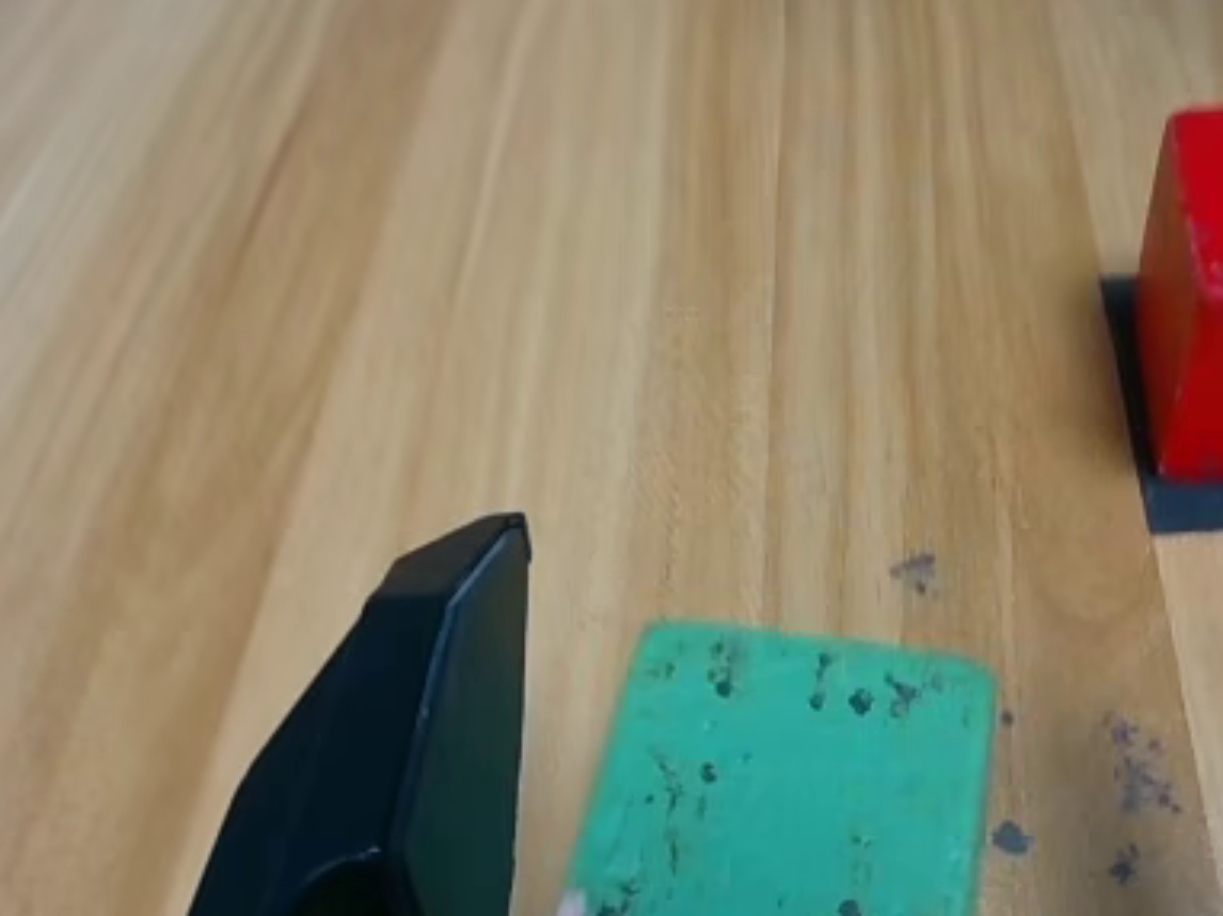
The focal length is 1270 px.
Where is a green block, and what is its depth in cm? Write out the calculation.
Position in the image: (782, 827)
Opposite edges: (593, 805), (976, 865)
Span in the image = sqrt((976 - 593)^2 + (865 - 805)^2) = 388 px
Actual span: about 3.9 cm
Distance = focal length * actual span / span in the image = 1270 * 3.9 / 388 = 12.8 cm
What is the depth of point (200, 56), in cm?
30.5
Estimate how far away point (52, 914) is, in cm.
17.1
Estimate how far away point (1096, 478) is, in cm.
19.9
